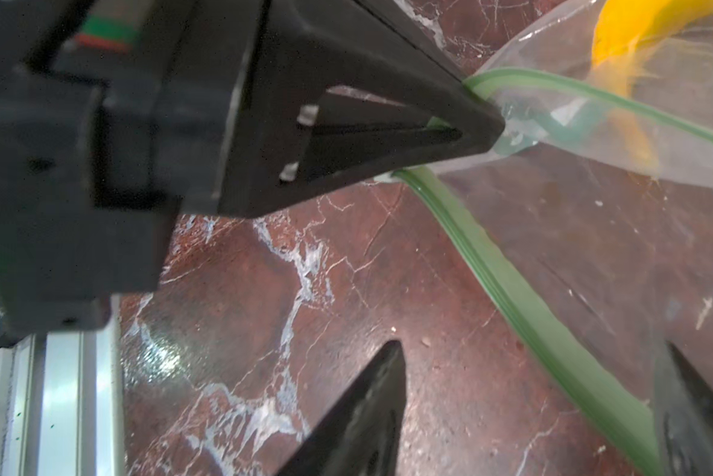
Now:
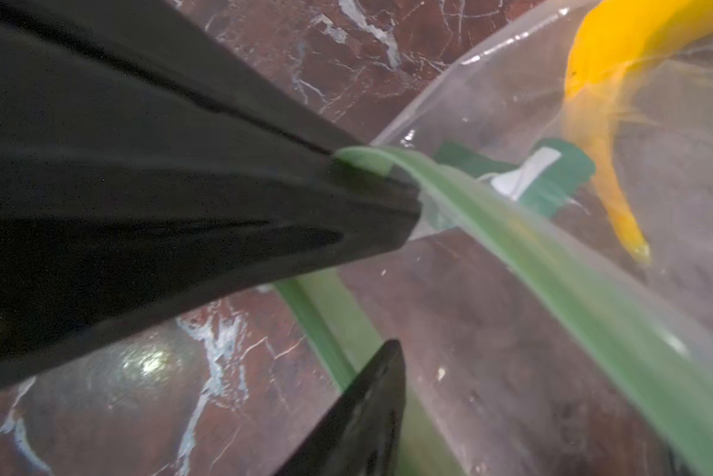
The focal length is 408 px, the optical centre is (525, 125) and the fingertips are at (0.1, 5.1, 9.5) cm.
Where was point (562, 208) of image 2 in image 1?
[594, 131]
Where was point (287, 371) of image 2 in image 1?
[365, 281]
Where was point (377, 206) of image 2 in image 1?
[484, 115]
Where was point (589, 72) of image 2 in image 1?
[610, 46]
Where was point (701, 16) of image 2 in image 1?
[694, 2]
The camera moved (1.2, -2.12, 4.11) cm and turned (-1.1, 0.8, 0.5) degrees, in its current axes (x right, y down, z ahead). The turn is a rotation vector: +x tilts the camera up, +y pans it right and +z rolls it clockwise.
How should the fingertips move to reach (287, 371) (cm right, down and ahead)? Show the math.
Same point in image 1: (365, 281)
Lens distortion: small
Without the rotation = (365, 281) rotated by (1.1, -0.8, -0.5) degrees = (361, 274)
Shift in y = 274 − 371 = -97 px
Pixels from centre = 274 − 125 = 149 px
Depth = (focal length × move down − pixels from centre × move ahead) / shift = (408 × (-2.12) − 149 × 4.11) / (-97) = (-864.96 − 612.39) / (-97) = -1477.35 / (-97) = 15.2 cm
Right of the camera ≈ -8.8 cm
Down from the camera ≈ 8.5 cm
Offset = (right, down, depth) − fingertips = (-8.8, 8.5, 15.2) − (0.1, 5.1, 9.5) = (-8.9, 3.4, 5.7) cm
Would closing now pinch that exact spot? no
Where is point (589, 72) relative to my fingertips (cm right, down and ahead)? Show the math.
Same point in image 1: (610, 46)
Lens distortion: small, but non-square pixels can throw off triangulation
Depth by eye ≈ 16.9 cm
Right of the camera ≈ 2.7 cm
Down from the camera ≈ -2.0 cm
Offset = (right, down, depth) − fingertips = (2.7, -2.0, 16.9) − (0.1, 5.1, 9.5) = (2.6, -7.1, 7.4) cm
Would closing now pinch that exact spot? no
